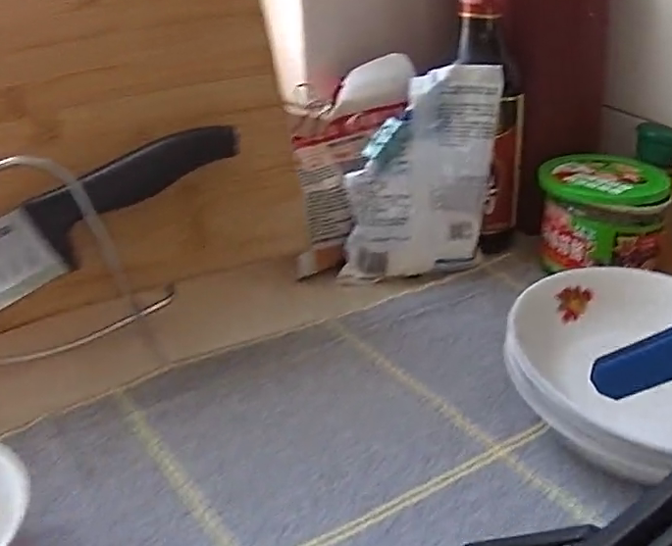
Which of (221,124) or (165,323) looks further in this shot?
(165,323)

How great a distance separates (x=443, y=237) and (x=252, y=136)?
0.530ft

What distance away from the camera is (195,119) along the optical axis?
435mm

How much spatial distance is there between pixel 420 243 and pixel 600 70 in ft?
0.791

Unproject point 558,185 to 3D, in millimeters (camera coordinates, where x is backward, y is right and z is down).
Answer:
(-521, 163, -67)

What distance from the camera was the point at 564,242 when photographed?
530 millimetres

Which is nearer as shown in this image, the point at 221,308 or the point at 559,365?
the point at 559,365

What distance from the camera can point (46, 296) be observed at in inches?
15.63

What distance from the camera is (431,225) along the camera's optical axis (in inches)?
20.75

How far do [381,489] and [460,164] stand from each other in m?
0.263

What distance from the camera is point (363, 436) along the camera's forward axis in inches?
15.09

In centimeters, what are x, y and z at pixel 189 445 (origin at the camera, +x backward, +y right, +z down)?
(-37.5, -7.7, 9.1)

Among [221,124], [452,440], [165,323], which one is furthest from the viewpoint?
[165,323]

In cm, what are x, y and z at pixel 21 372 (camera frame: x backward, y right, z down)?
(-43.6, -20.0, 6.0)

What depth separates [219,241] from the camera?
1.455 ft

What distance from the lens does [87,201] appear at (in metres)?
0.383

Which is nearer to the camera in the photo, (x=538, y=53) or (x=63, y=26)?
(x=63, y=26)

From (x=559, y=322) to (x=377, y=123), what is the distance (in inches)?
8.63

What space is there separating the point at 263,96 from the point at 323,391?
187 millimetres

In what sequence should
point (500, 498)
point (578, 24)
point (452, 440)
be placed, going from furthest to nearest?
point (578, 24) → point (452, 440) → point (500, 498)

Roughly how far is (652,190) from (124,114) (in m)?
0.364

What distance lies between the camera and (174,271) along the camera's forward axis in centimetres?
43.2

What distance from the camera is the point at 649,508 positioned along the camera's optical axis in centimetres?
15.7
